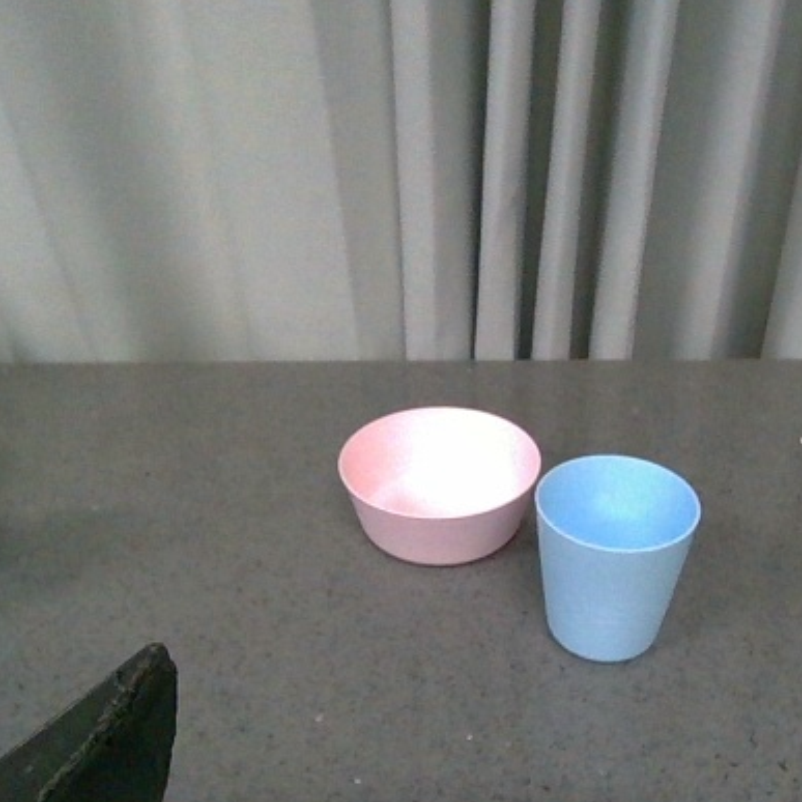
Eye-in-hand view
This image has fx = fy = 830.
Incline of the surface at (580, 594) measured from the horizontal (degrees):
82
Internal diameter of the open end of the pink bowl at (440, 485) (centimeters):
11.2
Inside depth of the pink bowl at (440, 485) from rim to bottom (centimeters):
4.4
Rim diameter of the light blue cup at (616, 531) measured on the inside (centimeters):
7.2
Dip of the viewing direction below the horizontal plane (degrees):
28
